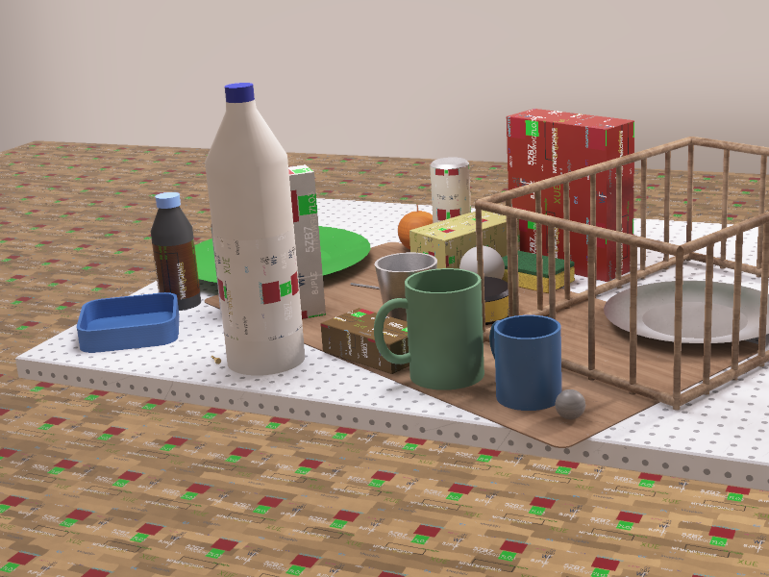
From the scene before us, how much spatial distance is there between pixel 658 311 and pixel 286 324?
1.448 ft

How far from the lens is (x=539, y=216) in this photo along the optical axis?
1.25m

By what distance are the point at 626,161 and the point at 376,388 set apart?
1.454 ft

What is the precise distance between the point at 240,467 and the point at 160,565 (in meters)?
0.47

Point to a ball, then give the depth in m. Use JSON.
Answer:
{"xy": [570, 404], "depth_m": 1.156}

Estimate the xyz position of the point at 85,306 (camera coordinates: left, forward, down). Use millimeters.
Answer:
(370, 1497, 22)

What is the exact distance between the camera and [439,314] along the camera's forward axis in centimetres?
122.9

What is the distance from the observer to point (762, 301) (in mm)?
1240

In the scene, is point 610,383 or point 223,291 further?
point 223,291

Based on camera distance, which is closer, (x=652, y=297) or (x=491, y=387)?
(x=491, y=387)

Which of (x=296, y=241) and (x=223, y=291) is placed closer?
(x=223, y=291)

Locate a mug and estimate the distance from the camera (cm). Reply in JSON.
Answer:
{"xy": [527, 362], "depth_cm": 118.0}

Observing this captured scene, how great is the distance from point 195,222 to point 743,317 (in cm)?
424.5

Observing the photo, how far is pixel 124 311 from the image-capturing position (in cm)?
152.5

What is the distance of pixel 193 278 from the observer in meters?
1.54

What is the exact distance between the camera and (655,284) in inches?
58.17

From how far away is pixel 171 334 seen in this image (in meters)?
1.43

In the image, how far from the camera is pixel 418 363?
1.26 m

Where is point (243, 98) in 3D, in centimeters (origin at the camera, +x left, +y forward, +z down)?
(14.6, 125.6, -19.7)
